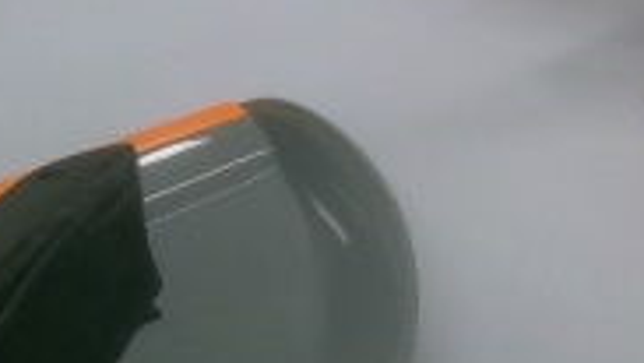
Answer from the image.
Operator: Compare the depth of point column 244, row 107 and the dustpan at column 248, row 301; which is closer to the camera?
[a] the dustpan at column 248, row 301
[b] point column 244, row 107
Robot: a
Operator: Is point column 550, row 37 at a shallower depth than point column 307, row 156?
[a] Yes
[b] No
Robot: b
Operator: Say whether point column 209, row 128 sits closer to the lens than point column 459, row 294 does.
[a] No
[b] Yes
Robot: a
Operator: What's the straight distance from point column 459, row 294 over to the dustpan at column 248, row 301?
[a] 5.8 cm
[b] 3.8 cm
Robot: a
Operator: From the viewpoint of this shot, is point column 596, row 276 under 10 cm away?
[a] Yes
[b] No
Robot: b
